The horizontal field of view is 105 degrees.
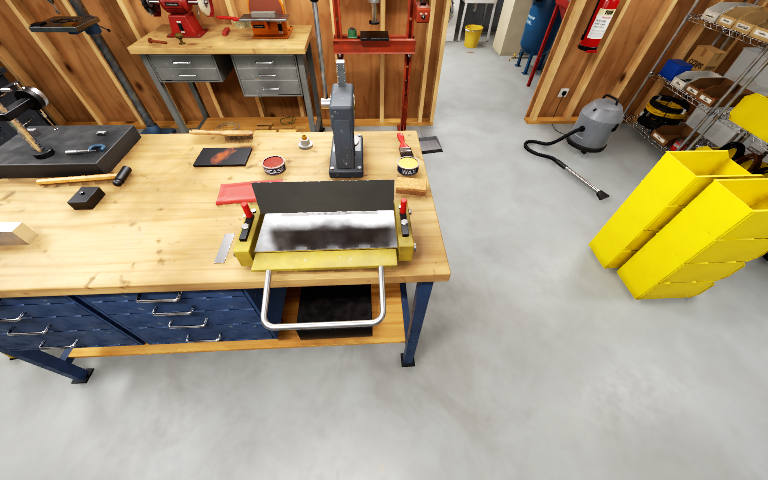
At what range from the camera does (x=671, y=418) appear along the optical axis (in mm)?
1420

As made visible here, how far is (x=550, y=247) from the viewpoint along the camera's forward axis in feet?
6.899

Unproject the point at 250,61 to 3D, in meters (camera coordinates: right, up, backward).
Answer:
(-0.971, 1.298, -2.156)

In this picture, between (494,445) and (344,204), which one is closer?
(344,204)

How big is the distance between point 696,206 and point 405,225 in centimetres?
163.6

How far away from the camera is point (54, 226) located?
0.951 meters

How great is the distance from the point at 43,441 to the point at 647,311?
3.175 metres

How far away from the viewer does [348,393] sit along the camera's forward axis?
1.468 metres

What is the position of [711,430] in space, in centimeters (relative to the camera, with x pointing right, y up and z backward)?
(153.6, -89.4, -139.1)

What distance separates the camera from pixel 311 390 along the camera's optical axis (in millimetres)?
1474

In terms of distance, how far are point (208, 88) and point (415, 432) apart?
3247mm

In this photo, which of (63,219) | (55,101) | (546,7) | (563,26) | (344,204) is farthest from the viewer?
(546,7)

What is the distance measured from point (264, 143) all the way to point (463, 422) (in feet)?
5.121

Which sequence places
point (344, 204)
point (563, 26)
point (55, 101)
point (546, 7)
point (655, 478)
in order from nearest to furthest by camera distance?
point (344, 204) → point (655, 478) → point (563, 26) → point (55, 101) → point (546, 7)

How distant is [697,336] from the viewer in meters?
1.690

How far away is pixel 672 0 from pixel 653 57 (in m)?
0.506

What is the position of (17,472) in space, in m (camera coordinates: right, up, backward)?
(-1.545, -0.980, -1.250)

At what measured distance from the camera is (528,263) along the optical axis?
2.008 metres

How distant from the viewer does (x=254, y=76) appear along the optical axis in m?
2.234

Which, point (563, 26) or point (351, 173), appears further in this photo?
point (563, 26)

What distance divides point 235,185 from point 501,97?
3.612 meters

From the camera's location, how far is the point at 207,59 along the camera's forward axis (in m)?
2.132

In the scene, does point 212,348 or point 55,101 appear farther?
point 55,101
